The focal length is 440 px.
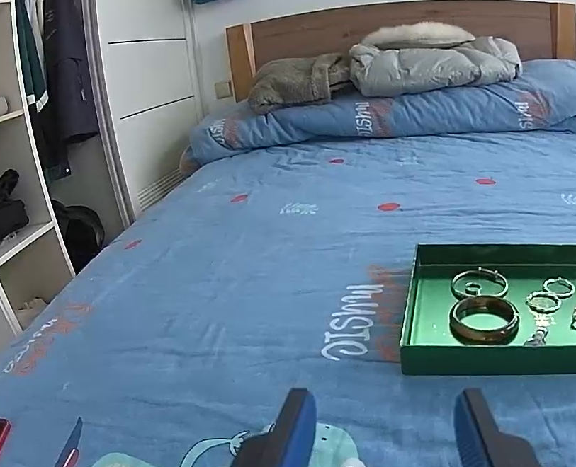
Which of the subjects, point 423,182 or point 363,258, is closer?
point 363,258

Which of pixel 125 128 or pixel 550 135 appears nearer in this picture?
pixel 550 135

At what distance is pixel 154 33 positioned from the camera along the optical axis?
1723 mm

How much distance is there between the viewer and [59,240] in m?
1.314

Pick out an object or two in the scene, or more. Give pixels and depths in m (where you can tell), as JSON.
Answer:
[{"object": "wooden headboard", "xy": [399, 20]}, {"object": "green tray", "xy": [541, 360], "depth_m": 0.329}, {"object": "open white wardrobe", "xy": [3, 105]}, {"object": "bed", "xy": [265, 261], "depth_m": 0.688}]

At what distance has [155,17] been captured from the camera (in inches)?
67.55

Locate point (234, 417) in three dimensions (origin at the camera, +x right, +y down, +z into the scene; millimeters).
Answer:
(-57, 173, 391)

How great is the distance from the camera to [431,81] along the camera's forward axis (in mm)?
1335

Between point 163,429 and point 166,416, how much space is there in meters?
0.017

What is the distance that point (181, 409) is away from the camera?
41.6cm

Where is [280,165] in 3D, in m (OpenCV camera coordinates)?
(-0.027, -0.198, 1.272)

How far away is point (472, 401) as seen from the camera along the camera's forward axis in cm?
9.7

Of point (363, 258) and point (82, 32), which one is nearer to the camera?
point (363, 258)

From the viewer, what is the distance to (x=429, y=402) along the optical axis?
350mm

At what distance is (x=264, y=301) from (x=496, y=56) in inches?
50.90

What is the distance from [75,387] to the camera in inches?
19.40

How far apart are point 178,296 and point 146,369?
16.6 cm

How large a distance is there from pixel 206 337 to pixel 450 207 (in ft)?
1.621
